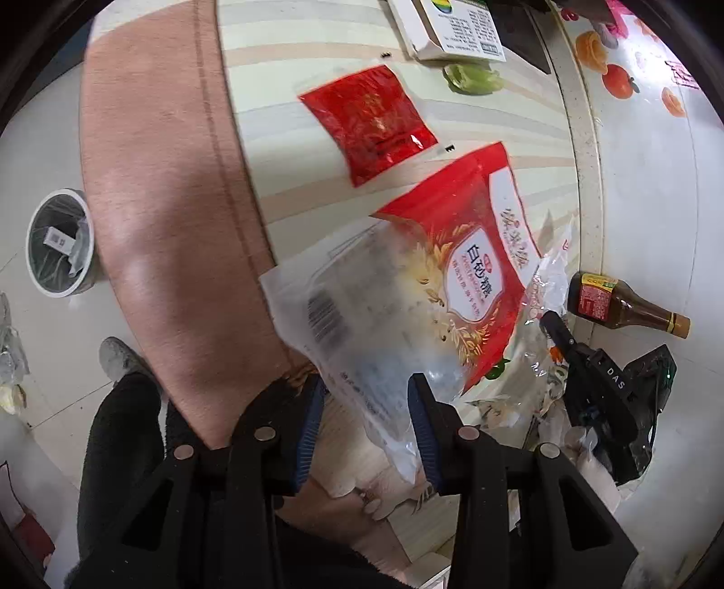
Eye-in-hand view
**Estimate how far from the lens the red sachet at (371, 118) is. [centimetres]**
The red sachet at (371, 118) appears at a camera distance of 12.5cm.

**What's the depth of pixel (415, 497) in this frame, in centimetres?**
Pixel (415, 497) lies at roughly 27.0cm from the camera.

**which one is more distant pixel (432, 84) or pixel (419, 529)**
Of the two, pixel (432, 84) and pixel (419, 529), the farther is pixel (419, 529).

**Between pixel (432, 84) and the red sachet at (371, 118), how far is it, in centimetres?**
Going straight from the red sachet at (371, 118) to pixel (432, 84) covers 6.5cm.

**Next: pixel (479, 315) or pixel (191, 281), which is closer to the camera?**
Between pixel (479, 315) and pixel (191, 281), the one more in the foreground is pixel (191, 281).

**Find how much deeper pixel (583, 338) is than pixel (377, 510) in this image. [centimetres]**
Relative to pixel (377, 510), pixel (583, 338) is further back by 19.5cm.

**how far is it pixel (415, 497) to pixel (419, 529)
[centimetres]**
The direct distance between pixel (415, 497) and pixel (419, 529) works out to 13.9cm.

